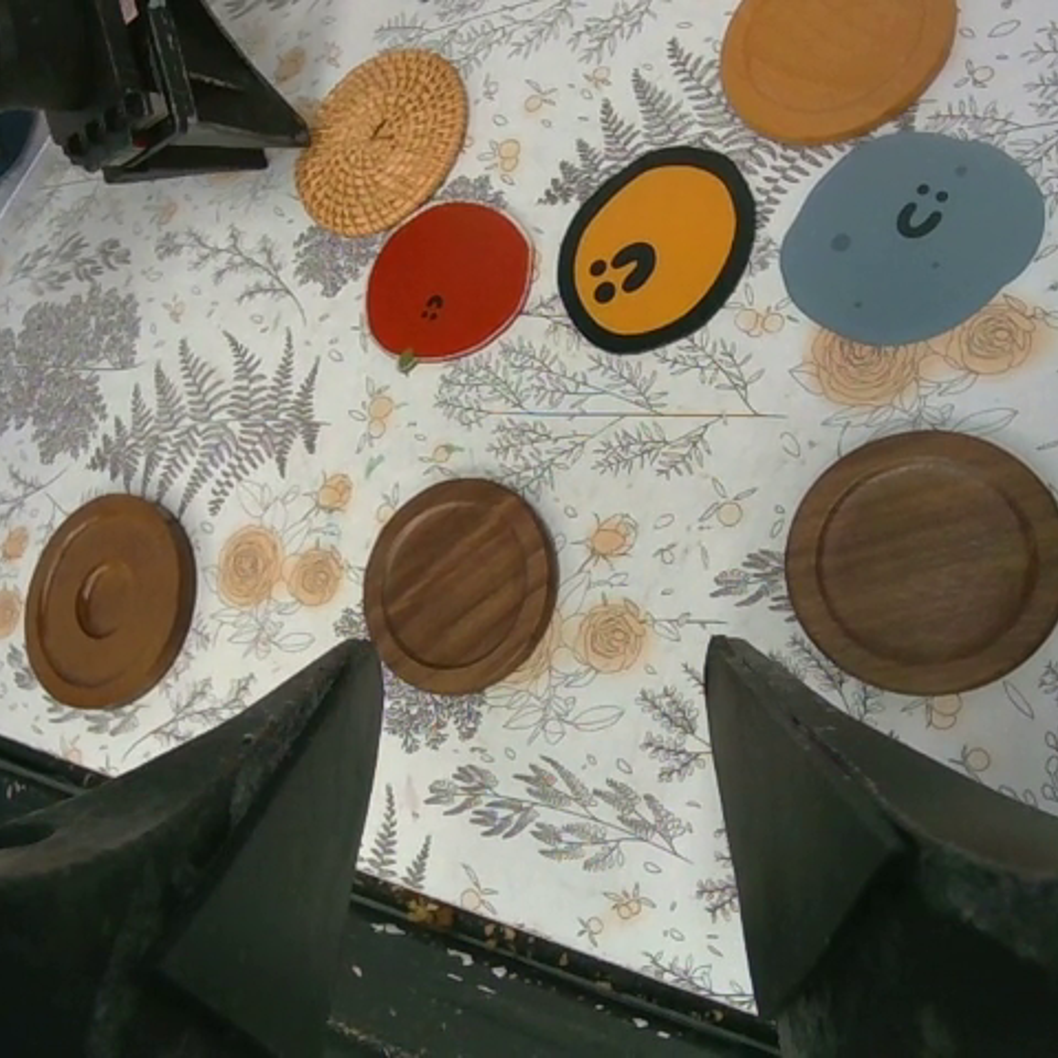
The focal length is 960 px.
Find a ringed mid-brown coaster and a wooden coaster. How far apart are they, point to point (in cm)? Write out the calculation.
Ringed mid-brown coaster: at (113, 578), depth ≈ 48.1 cm
Wooden coaster: at (931, 538), depth ≈ 31.8 cm
Offset across the image ≈ 34.8 cm
Depth offset = 48.1 - 31.8 = 16.3 cm
Distance = √(offset across the image² + depth offset²) = √(34.8² + 16.3²) = 38.4 cm
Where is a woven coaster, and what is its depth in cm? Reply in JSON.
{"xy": [391, 115], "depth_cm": 47.1}
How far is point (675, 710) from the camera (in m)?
0.35
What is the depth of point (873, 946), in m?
0.07
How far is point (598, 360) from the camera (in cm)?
39.4
